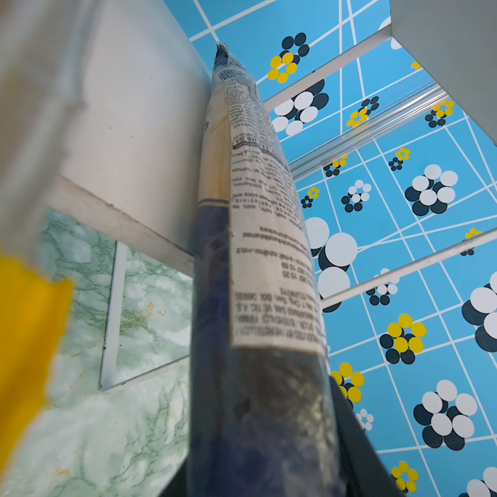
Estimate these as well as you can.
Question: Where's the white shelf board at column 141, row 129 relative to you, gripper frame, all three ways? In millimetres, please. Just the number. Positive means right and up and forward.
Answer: -52, 73, 52

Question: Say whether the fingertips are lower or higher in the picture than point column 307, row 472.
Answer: higher

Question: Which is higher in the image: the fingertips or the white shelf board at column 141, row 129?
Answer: the white shelf board at column 141, row 129

